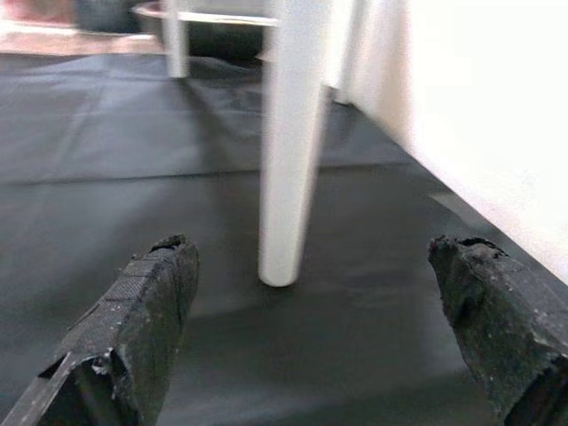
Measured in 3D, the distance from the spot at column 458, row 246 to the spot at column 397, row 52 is 557 millimetres.
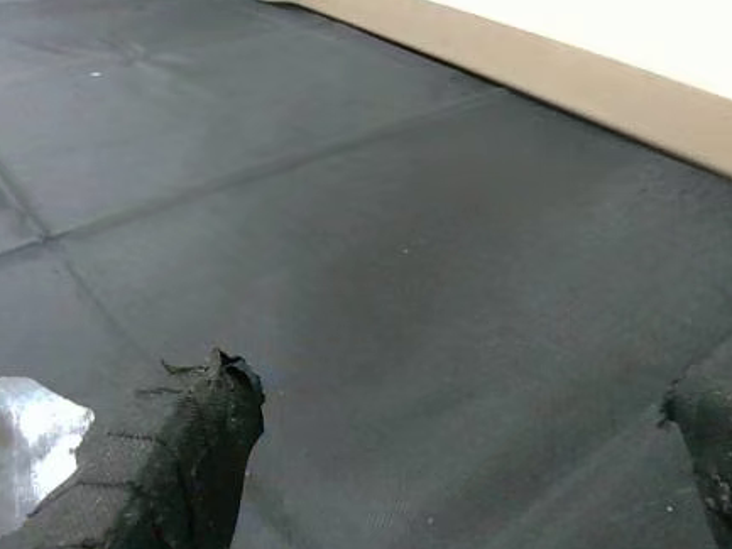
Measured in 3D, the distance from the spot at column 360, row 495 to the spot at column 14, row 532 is 81 millimetres.
